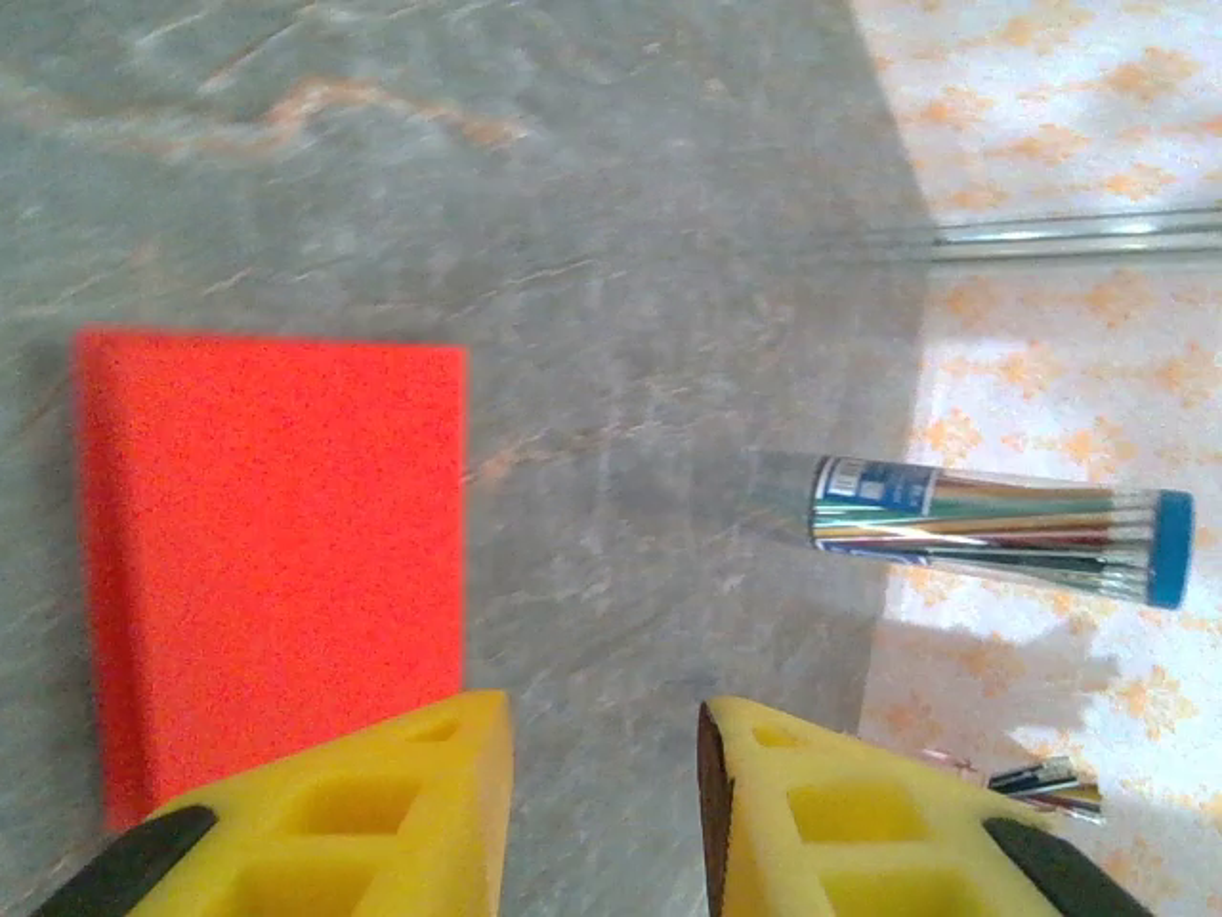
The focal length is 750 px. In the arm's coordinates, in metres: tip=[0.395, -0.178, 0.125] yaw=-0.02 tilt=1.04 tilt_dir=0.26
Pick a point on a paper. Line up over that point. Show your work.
Paper: at (270, 575)
Where the gripper would land: (168, 583)
Gap right in the picture ≈ 0.022 m
Gap up in the picture ≈ -0.006 m
Picture right, in the arm's axes = (cos(yaw), sin(yaw)) = (cos(-0.02), sin(-0.02)) = (1.000, -0.020)
Picture up, in the arm's axes = (-sin(yaw), cos(yaw)) = (0.020, 1.000)
Move = gap right × picture right + gap up × picture up = 0.022 × (1.000, -0.020) + (-0.006) × (0.020, 1.000) = (0.022, -0.006) m
New position = tip + move = (0.395, -0.178) + (0.022, -0.006) = (0.417, -0.184) m
Length of the move = √(0.022² + (-0.006)²) = 0.023 m
Already lined up (within 0.02 m)? 0.023 ≥ 0.02, so no
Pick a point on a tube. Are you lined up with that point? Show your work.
Tube: at (995, 528)
Where the gripper would land: (168, 583)
Gap right in the picture ≈ 0.414 m
Gap up in the picture ≈ -0.083 m, after correcting for the viewing angle (in raw pixels, the point is above the landing spot)
Picture right, in the arm's axes = (cos(yaw), sin(yaw)) = (cos(-0.02), sin(-0.02)) = (1.000, -0.020)
Picture up, in the arm's axes = (-sin(yaw), cos(yaw)) = (0.020, 1.000)
Move = gap right × picture right + gap up × picture up = 0.414 × (1.000, -0.020) + (-0.083) × (0.020, 1.000) = (0.412, -0.091) m
New position = tip + move = (0.395, -0.178) + (0.412, -0.091) = (0.807, -0.269) m
Length of the move = √(0.412² + (-0.091)²) = 0.422 m
Lined up (within 0.02 m)? 0.422 ≥ 0.02, so no
